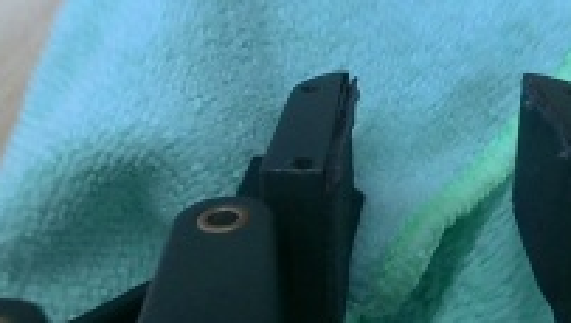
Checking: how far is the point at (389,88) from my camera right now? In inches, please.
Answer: 5.1 inches.
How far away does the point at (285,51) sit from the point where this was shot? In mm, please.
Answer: 133 millimetres.
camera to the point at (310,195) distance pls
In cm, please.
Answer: 7.8 centimetres.
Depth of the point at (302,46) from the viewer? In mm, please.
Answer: 134 millimetres.
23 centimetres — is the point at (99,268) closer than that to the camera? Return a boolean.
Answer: True
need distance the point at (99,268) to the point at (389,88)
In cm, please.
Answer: 6.6 centimetres.
